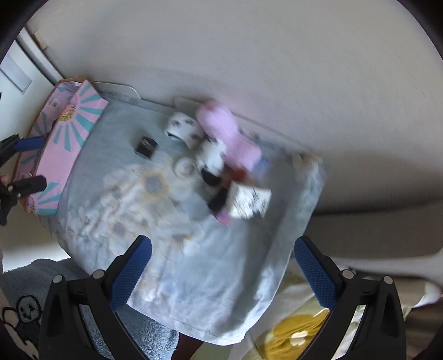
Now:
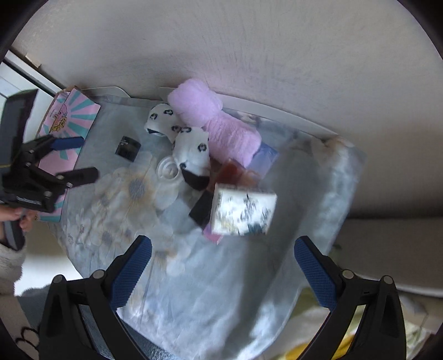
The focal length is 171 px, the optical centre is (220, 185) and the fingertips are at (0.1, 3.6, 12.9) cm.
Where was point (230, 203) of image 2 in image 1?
[244, 195]
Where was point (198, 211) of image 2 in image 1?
[213, 202]
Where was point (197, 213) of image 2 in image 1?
[212, 203]
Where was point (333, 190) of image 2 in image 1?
[307, 189]
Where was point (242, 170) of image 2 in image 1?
[248, 173]
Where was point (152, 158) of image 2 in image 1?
[168, 158]
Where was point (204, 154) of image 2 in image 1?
[222, 160]
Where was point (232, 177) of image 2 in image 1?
[241, 178]
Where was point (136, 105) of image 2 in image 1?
[148, 108]
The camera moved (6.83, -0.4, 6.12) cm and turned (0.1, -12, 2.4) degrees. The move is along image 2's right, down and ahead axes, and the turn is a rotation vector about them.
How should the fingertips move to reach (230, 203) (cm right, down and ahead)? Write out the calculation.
Same point in image 1: (244, 195)
Lens distortion: small
Without the rotation = (244, 195) rotated by (-0.1, 12, -2.4) degrees = (283, 194)
Shift in x = 283 − 230 = 53 px
Pixels from centre = 283 − 220 = 63 px
Depth = (focal length × move right − pixels from centre × move ahead) / shift = (171 × 6.83 − 63 × 6.12) / 53 = (1167.93 − 385.56) / 53 = 782.37 / 53 = 14.8 cm
Right of the camera = (x − centre x) × depth / focal length = (230 − 220) × 14.8 / 171 = 0.9 cm
Down from the camera = (y − centre y) × depth / focal length = (203 − 185) × 14.8 / 171 = 1.6 cm
From the fingertips = (right, down, depth) − fingertips = (0.9, 1.6, 14.8) − (0.1, 3.6, 12.9) = (0.8, -2.0, 1.9) cm
Is that point where the fingertips would close? no
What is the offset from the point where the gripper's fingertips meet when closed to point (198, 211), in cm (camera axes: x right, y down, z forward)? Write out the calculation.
Same point in image 1: (213, 202)
Lens distortion: small
Without the rotation = (213, 202) rotated by (-0.1, 12, -2.4) degrees = (250, 202)
Shift in x = 250 − 198 = 52 px
Pixels from centre = 250 − 220 = 30 px
Depth = (focal length × move right − pixels from centre × move ahead) / shift = (171 × 6.83 − 30 × 6.12) / 52 = (1167.93 − 183.6) / 52 = 984.33 / 52 = 18.9 cm
Right of the camera = (x − centre x) × depth / focal length = (198 − 220) × 18.9 / 171 = -2.4 cm
Down from the camera = (y − centre y) × depth / focal length = (211 − 185) × 18.9 / 171 = 2.9 cm
From the fingertips = (right, down, depth) − fingertips = (-2.4, 2.9, 18.9) − (0.1, 3.6, 12.9) = (-2.5, -0.7, 6.0) cm
Is that point where the fingertips would close? no
